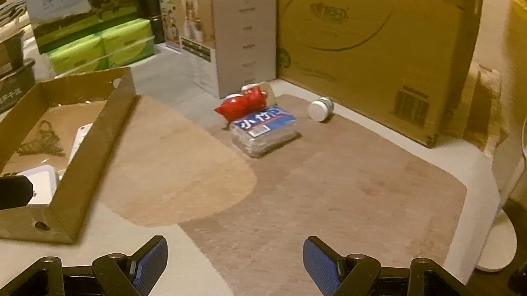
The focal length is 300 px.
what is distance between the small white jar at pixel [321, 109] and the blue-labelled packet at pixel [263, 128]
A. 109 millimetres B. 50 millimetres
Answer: A
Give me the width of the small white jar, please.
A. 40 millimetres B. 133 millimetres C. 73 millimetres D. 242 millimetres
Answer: A
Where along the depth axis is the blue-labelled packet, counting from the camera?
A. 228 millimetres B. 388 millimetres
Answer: B
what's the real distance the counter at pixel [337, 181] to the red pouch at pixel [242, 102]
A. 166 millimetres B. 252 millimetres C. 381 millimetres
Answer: A
